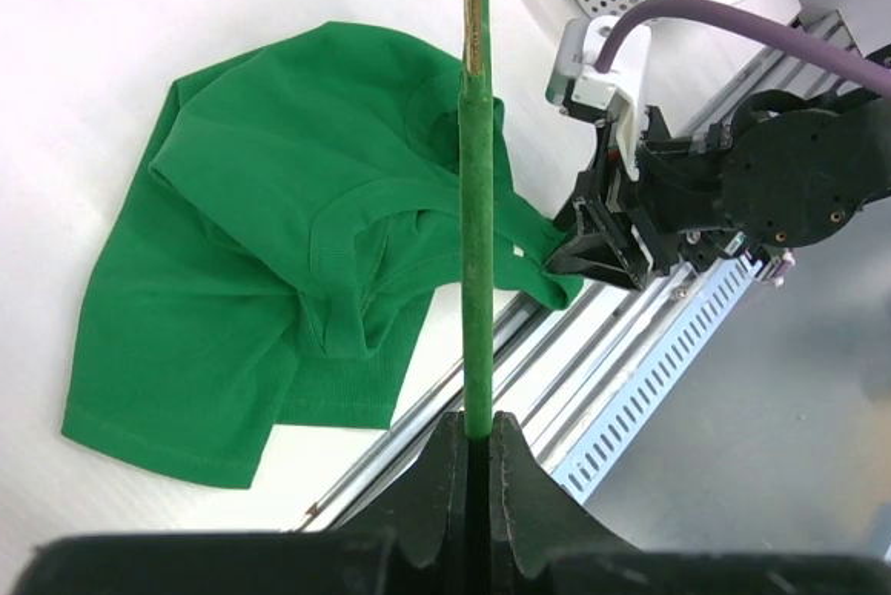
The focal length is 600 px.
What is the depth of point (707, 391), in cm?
54.3
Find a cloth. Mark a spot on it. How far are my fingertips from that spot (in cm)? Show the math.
Where the fingertips would meet: at (478, 424), depth ≈ 14.9 cm
Cloth: at (284, 242), depth ≈ 32.0 cm
Ahead = object depth − fingertip depth = 32.0 − 14.9 = 17.1 cm
Right of the fingertips ≈ -10.2 cm
Down from the fingertips ≈ -7.5 cm
Straight-line distance = √(ahead² + right² + down²) = √(17.1² + (-10.2)² + (-7.5)²) = 21.3 cm
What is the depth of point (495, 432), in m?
0.12
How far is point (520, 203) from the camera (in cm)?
42.7
